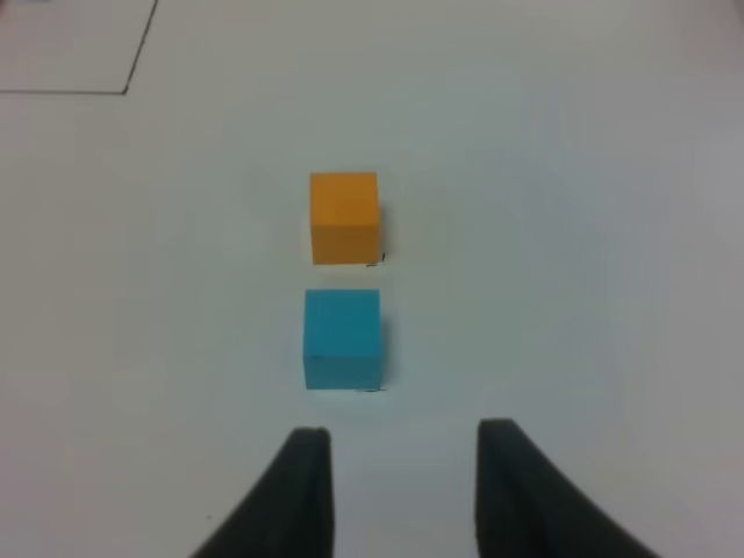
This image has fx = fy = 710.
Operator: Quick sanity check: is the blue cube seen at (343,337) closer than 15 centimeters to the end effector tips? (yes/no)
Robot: No
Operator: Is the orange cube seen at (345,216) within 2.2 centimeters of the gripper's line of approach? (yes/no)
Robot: No
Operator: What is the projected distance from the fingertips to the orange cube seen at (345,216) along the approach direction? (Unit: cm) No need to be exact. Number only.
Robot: 29
